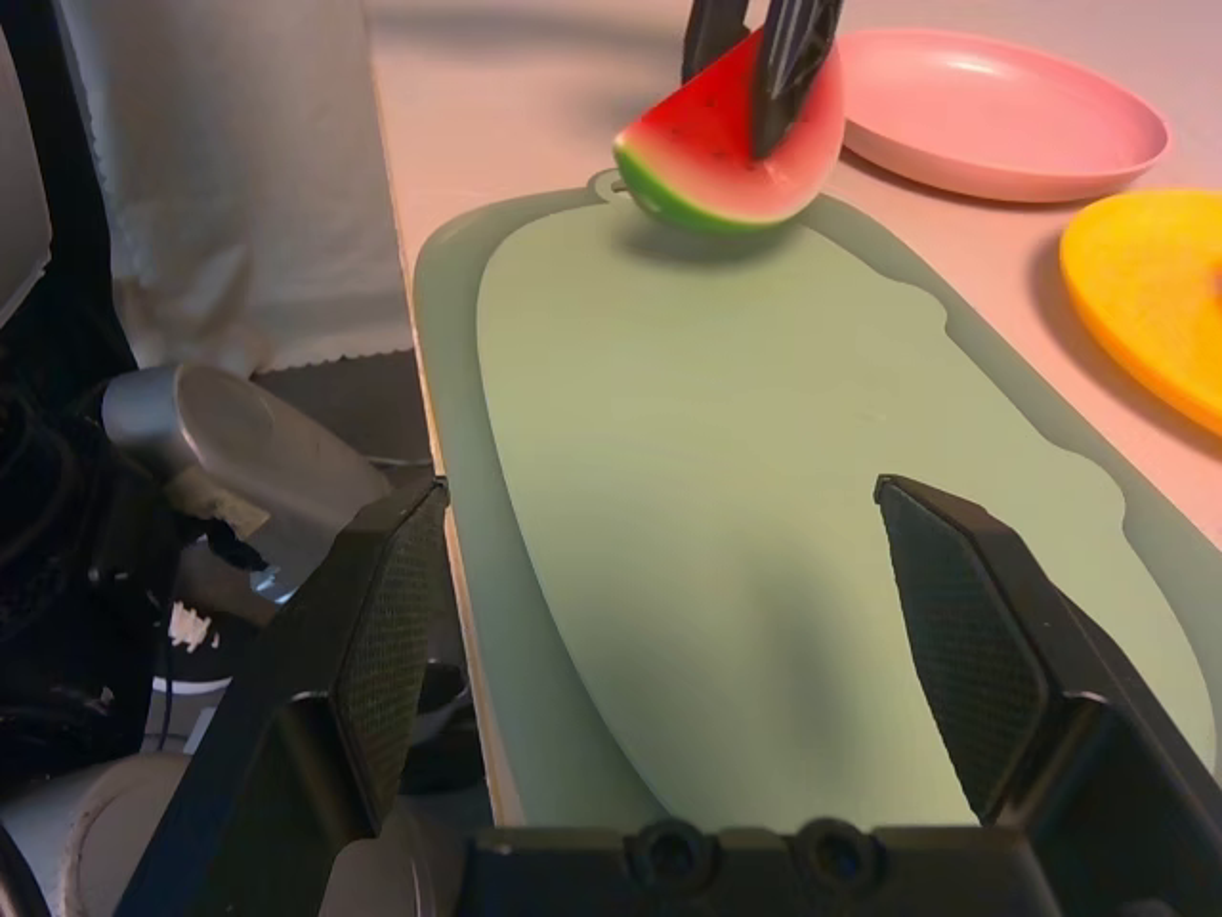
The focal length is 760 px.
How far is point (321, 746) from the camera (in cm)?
8.0
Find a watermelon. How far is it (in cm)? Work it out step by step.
Position in the image: (690, 170)
Opposite edges: (698, 75), (799, 210)
Size in the image = sqrt((799 - 698)^2 + (210 - 75)^2) = 169 px
Actual size: about 6.6 cm
Distance from the camera = focal length * actual size / size in the image = 760 * 6.6 / 169 = 29.7 cm
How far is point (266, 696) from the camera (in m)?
0.078
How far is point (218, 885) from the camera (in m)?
0.063
